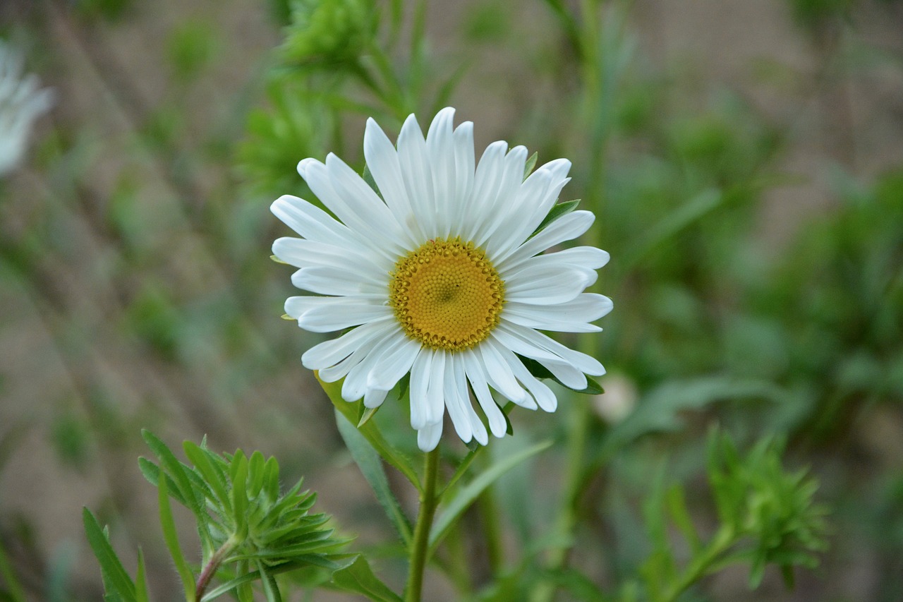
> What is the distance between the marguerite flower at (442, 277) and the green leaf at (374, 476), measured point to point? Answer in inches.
1.6
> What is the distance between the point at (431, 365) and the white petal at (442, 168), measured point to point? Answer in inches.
1.4
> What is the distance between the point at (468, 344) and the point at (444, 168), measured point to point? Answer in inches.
1.3
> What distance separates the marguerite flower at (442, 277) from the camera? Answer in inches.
8.0
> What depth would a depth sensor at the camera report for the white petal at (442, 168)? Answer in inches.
7.4
